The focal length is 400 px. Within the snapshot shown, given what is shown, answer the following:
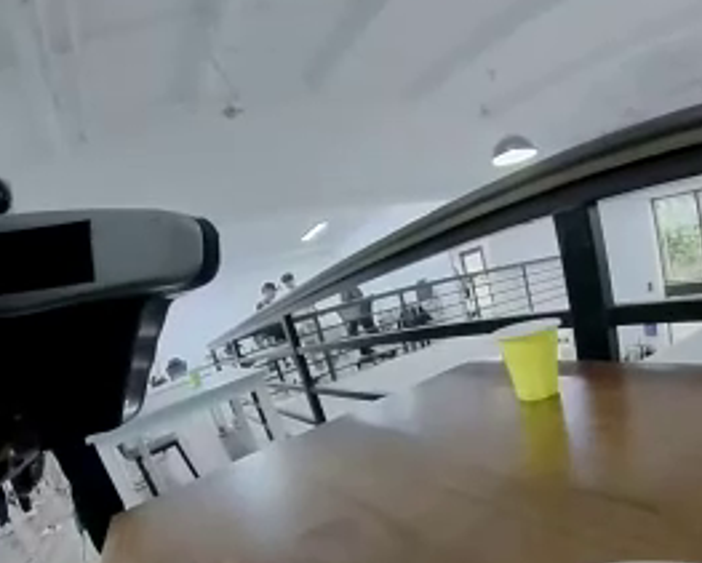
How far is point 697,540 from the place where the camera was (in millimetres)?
120

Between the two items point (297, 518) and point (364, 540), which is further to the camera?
point (297, 518)

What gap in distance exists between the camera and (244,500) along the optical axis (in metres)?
0.357

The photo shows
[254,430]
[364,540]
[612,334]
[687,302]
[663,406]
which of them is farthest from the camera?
[254,430]

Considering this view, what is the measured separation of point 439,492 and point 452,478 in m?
0.019

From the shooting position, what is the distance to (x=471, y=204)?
0.713 metres

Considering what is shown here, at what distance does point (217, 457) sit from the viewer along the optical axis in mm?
3044

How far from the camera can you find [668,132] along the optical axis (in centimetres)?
40.4

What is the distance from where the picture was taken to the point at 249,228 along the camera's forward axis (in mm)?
5164

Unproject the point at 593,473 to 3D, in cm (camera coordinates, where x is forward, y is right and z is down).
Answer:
(21.4, 16.2, 11.8)

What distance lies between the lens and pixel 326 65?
4.540 meters

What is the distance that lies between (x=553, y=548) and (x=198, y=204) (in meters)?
5.050

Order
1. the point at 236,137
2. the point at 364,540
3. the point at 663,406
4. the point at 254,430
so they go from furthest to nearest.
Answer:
the point at 236,137, the point at 254,430, the point at 663,406, the point at 364,540

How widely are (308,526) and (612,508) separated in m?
0.218

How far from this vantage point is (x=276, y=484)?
1.229 feet

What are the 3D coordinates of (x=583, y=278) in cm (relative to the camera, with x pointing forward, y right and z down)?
(55.8, 34.2, -2.2)

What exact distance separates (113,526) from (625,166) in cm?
77.3

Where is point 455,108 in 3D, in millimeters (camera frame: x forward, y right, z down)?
(5455, 1303, -2366)

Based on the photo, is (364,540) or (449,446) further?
(449,446)

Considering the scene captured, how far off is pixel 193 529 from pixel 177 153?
190.33 inches

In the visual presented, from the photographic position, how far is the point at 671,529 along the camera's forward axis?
0.135m

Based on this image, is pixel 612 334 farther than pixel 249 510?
Yes

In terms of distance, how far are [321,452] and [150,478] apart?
2.859 m
